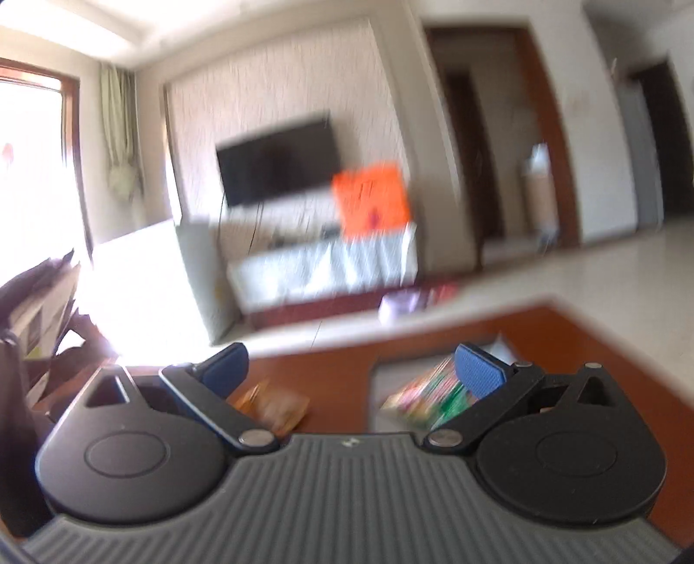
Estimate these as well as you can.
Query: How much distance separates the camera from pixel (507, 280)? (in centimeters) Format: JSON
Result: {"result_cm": 212.0}
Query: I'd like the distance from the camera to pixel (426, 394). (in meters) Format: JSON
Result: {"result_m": 0.298}
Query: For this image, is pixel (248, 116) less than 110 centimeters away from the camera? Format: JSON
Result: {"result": false}
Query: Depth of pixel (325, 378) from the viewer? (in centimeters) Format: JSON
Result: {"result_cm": 48.4}
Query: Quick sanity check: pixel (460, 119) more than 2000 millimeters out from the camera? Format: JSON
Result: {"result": true}
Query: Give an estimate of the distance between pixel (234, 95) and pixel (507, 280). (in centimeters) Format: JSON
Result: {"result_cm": 258.2}
